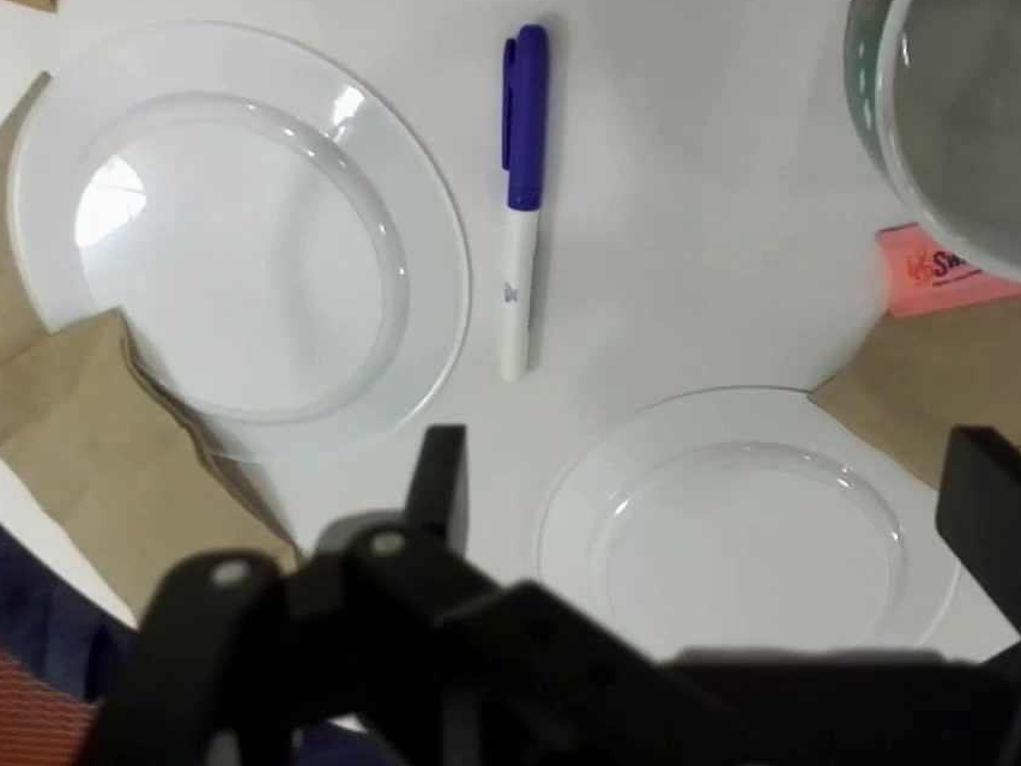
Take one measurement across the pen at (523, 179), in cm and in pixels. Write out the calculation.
Physical size ≈ 13.6 cm
Edges: (520, 378), (527, 26)
Size in pixels = √((527 - 520)² + (378 - 26)²) = 352 px
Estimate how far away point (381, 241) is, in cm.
34.0
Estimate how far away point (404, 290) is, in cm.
34.9
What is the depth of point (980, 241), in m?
0.239
